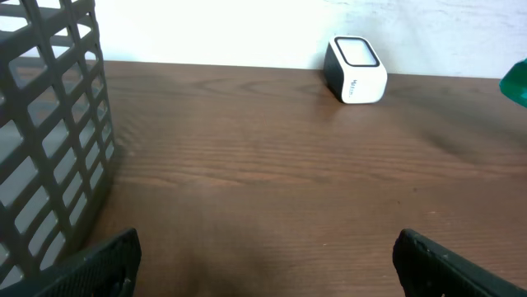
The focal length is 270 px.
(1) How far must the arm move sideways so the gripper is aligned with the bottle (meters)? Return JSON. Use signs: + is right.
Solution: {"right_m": 0.262}
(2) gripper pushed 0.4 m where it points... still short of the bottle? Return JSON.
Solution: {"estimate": false}
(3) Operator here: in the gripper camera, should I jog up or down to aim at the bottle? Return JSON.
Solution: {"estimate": "up"}
